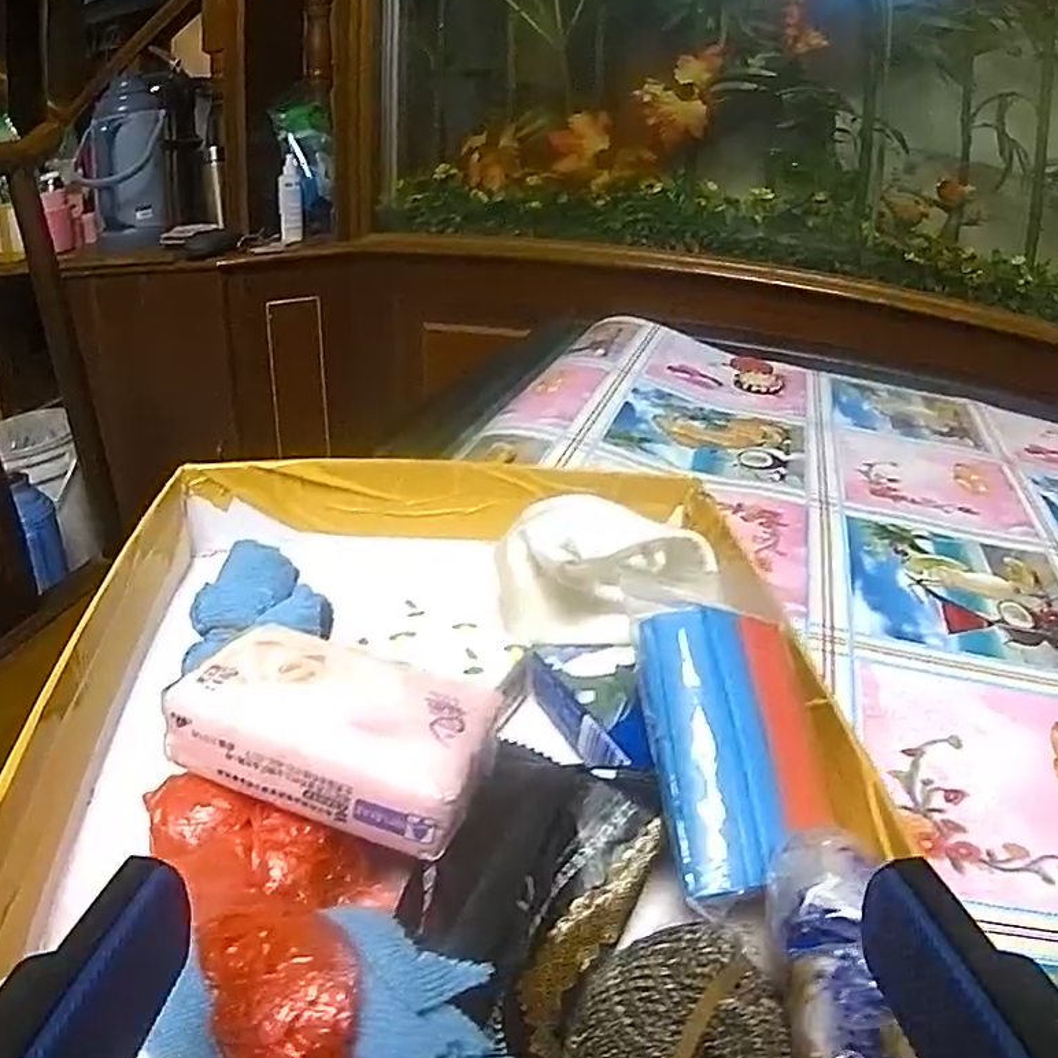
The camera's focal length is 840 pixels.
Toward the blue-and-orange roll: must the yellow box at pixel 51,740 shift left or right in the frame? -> Right
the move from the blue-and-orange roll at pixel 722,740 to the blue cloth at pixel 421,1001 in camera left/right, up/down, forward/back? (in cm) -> Left by 6.9 cm, down by 3.4 cm, back by 8.1 cm
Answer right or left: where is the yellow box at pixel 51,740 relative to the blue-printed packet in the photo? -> Left
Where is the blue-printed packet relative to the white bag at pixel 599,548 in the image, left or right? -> Right
